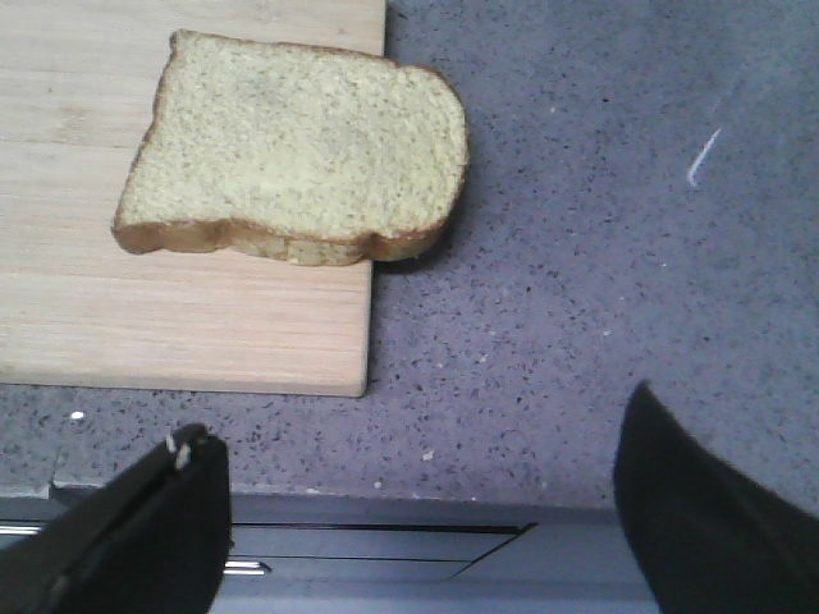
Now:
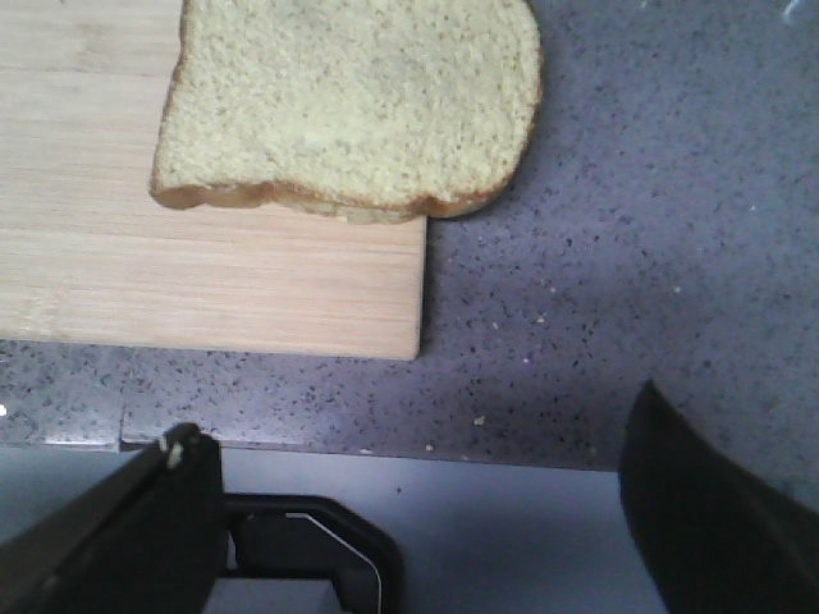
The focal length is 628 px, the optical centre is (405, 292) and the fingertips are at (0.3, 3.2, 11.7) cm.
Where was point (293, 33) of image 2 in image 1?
[254, 109]
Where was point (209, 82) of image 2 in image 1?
[176, 143]
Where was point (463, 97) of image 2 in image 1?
[401, 158]
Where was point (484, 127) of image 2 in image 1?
[420, 180]
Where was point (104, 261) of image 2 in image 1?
[59, 298]
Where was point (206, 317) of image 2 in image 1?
[155, 349]
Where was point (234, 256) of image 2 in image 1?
[188, 293]
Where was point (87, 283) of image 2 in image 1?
[39, 318]
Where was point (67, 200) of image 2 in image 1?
[30, 245]
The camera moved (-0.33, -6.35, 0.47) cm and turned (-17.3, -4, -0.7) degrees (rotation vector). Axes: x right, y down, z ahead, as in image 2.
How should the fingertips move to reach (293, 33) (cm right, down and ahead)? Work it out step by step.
In image 1: (254, 109)
Lens distortion: small
With the camera's turn undone = (254, 109) rotated by (17.3, 4, 0.7) degrees = (285, -121)
Disparity in y = -121 - 33 = -154 px
Pixels from centre = -121 - 292 = -413 px
Depth = (focal length × move down - pixels from centre × move ahead) / disparity = (628 × (-6.35) - (-413) × 0.47) / (-154) = (-3987.8 - (-194.11)) / (-154) = -3793.69 / (-154) = 24.6 cm
Right of the camera = (x - centre x) × depth / focal length = (293 - 405) × 24.6 / 628 = -4.4 cm
Down from the camera = (y - centre y) × depth / focal length = (33 - 292) × 24.6 / 628 = -10.1 cm
Offset = (right, down, depth) - fingertips = (-4.4, -10.1, 24.6) - (0.3, 3.2, 11.7) = (-4.7, -13.3, 12.9) cm
Between the fingers? no
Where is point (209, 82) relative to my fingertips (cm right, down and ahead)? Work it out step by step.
In image 1: (176, 143)
Lens distortion: small
With the camera's turn undone = (176, 143) rotated by (17.3, 4, 0.7) degrees = (202, -76)
Disparity in y = -76 - 82 = -158 px
Pixels from centre = -76 - 292 = -368 px
Depth = (focal length × move down - pixels from centre × move ahead) / disparity = (628 × (-6.35) - (-368) × 0.47) / (-158) = (-3987.8 - (-172.96)) / (-158) = -3814.84 / (-158) = 24.1 cm
Right of the camera = (x - centre x) × depth / focal length = (209 - 405) × 24.1 / 628 = -7.5 cm
Down from the camera = (y - centre y) × depth / focal length = (82 - 292) × 24.1 / 628 = -8.1 cm
Offset = (right, down, depth) - fingertips = (-7.5, -8.1, 24.1) - (0.3, 3.2, 11.7) = (-7.8, -11.3, 12.4) cm
Between the fingers? no
